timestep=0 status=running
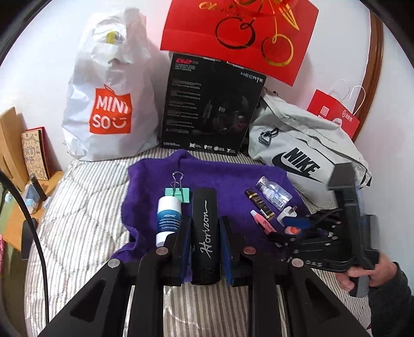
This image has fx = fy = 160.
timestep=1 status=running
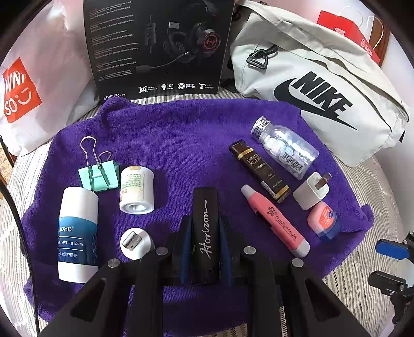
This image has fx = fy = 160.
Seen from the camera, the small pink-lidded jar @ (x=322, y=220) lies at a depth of 12 centimeters.
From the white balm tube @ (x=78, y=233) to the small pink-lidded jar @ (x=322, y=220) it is 21 centimeters.
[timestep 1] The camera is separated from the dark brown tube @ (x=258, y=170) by 15 centimeters.
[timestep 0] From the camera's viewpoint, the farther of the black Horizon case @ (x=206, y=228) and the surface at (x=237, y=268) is the black Horizon case @ (x=206, y=228).
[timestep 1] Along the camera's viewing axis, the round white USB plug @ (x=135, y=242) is 9 centimeters out.
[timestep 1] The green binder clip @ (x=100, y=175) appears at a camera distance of 13 centimeters.
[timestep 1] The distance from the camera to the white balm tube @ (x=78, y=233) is 8 centimeters.
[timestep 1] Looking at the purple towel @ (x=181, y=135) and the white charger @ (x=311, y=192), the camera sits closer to the white charger.
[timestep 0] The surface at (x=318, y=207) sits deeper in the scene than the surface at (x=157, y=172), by 7 centimeters.
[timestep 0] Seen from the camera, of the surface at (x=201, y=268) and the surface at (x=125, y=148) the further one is the surface at (x=125, y=148).
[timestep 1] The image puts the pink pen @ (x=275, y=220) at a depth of 12 centimeters.
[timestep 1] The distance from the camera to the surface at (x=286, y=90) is 19 centimeters.
